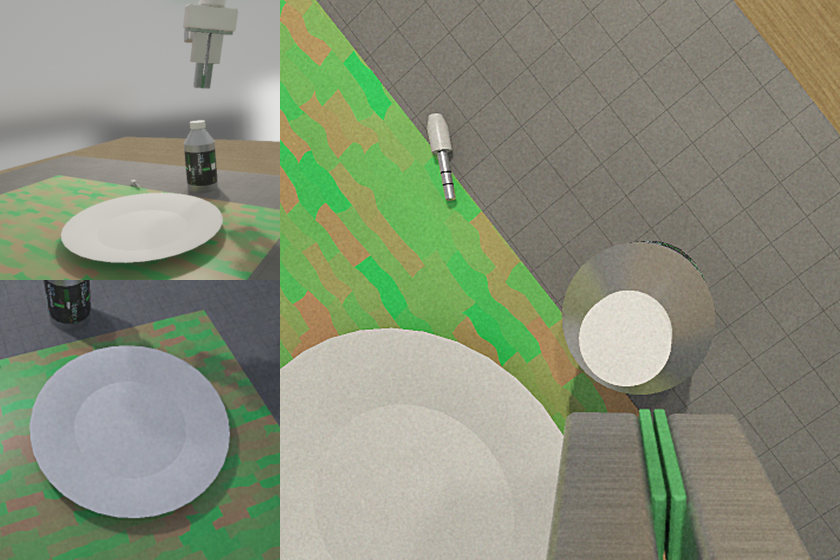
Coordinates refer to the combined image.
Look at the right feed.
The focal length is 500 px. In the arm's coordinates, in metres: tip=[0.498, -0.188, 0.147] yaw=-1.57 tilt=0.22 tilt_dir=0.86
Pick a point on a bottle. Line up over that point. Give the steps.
Bottle: pixel (636, 320)
Spot straight below the gripper: (663, 356)
Offset right in the image ≈ -0.009 m
Offset up in the image ≈ 0.011 m
Image right, in the arm's axes = (cos(yaw), sin(yaw)) = (cos(-1.57), sin(-1.57)) = (0.001, -1.000)
Image up, in the arm's axes = (-sin(yaw), cos(yaw)) = (1.000, 0.001)
Move = offset right × image right + offset up × image up = -0.009 × (0.001, -1.000) + 0.011 × (1.000, 0.001) = (0.011, 0.009) m
Goal = tip + move = (0.498, -0.188) + (0.011, 0.009) = (0.509, -0.179) m
Distance to move = √(0.011² + 0.009²) = 0.014 m
Lined up already (within 0.02 m)? 0.014 < 0.02, so yes
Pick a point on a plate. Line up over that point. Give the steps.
Plate: pixel (394, 456)
Spot straight below the gripper: (663, 356)
Offset right in the image ≈ -0.179 m
Offset up in the image ≈ -0.109 m
Image right, in the arm's axes = (cos(yaw), sin(yaw)) = (cos(-1.57), sin(-1.57)) = (0.001, -1.000)
Image up, in the arm's axes = (-sin(yaw), cos(yaw)) = (1.000, 0.001)
Move = offset right × image right + offset up × image up = -0.179 × (0.001, -1.000) + (-0.109) × (1.000, 0.001) = (-0.109, 0.179) m
Goal = tip + move = (0.498, -0.188) + (-0.109, 0.179) = (0.389, -0.009) m
Distance to move = √((-0.109)² + 0.179²) = 0.210 m
Lined up already (within 0.02 m)? 0.210 ≥ 0.02, so no
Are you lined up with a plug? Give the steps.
Plug: pixel (442, 151)
Spot straight below the gripper: (663, 356)
Offset right in the image ≈ -0.141 m
Offset up in the image ≈ 0.087 m
Image right, in the arm's axes = (cos(yaw), sin(yaw)) = (cos(-1.57), sin(-1.57)) = (0.001, -1.000)
Image up, in the arm's axes = (-sin(yaw), cos(yaw)) = (1.000, 0.001)
Move = offset right × image right + offset up × image up = -0.141 × (0.001, -1.000) + 0.087 × (1.000, 0.001) = (0.087, 0.141) m
Goal = tip + move = (0.498, -0.188) + (0.087, 0.141) = (0.585, -0.047) m
Distance to move = √(0.087² + 0.141²) = 0.166 m
Lined up (within 0.02 m)? 0.166 ≥ 0.02, so no
